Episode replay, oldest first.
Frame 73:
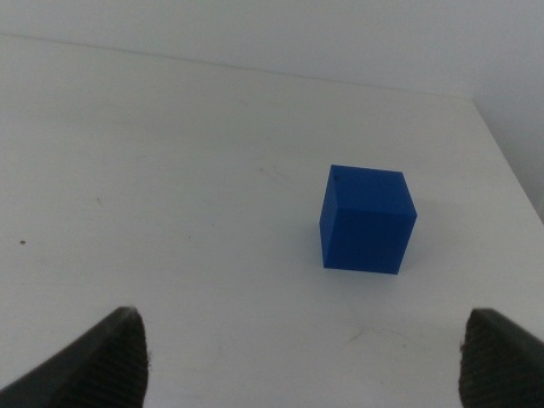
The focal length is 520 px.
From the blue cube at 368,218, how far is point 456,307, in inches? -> 3.3 inches
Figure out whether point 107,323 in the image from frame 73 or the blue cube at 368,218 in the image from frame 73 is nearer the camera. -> Point 107,323 in the image from frame 73
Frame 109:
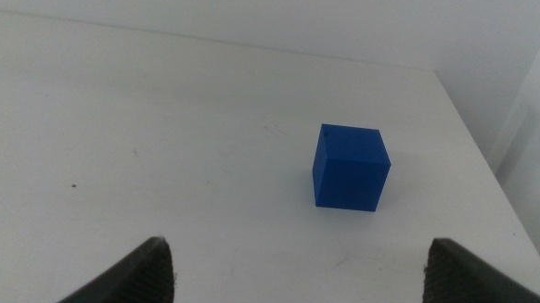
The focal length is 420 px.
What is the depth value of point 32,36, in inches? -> 21.5 inches
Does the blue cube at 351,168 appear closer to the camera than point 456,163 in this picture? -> Yes
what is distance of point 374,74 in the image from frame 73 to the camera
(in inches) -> 24.4 inches
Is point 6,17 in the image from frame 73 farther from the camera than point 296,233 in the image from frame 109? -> Yes
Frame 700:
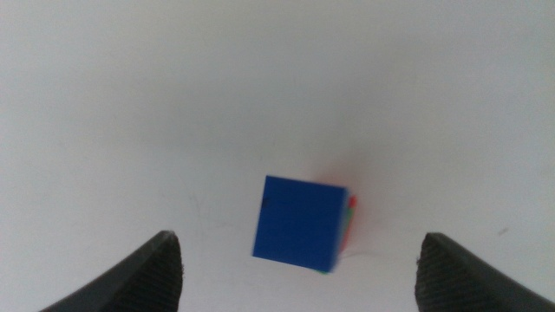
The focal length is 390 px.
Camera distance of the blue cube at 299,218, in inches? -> 9.3 inches
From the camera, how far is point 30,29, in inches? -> 19.3 inches
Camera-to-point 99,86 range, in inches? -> 17.9 inches
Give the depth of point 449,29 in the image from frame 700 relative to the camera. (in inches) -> 15.1 inches
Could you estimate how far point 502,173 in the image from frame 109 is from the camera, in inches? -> 25.2 inches
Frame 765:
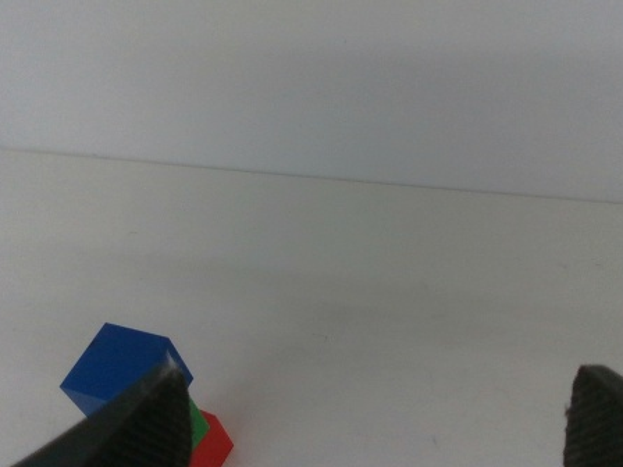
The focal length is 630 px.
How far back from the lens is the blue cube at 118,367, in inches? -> 15.8 inches
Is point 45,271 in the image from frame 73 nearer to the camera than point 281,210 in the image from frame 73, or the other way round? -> Point 45,271 in the image from frame 73
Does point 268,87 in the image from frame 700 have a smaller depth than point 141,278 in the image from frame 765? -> Yes
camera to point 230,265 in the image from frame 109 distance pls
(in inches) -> 11.7 inches
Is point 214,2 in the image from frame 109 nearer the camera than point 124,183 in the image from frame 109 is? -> No
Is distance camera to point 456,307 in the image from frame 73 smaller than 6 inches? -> No
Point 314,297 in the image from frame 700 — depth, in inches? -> 14.4 inches
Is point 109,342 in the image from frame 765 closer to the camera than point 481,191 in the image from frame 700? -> No
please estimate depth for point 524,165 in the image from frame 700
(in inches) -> 13.8 inches
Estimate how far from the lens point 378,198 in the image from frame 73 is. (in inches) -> 13.3 inches
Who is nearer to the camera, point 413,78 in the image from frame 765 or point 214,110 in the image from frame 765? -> Point 413,78 in the image from frame 765
